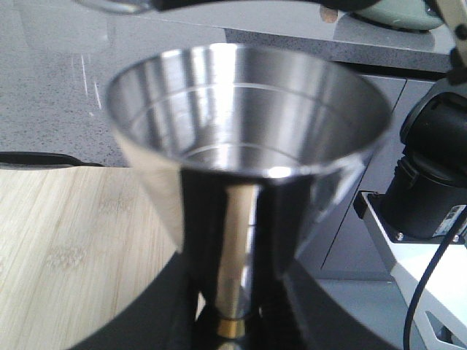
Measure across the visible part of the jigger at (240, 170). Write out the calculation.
True size ≈ 5.9 cm
Edges: (113, 80), (314, 223)
Apparent size = √((314 - 113)² + (223 - 80)²) = 247 px
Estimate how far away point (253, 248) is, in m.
0.069
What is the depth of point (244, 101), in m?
0.121
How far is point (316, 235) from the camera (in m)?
1.127
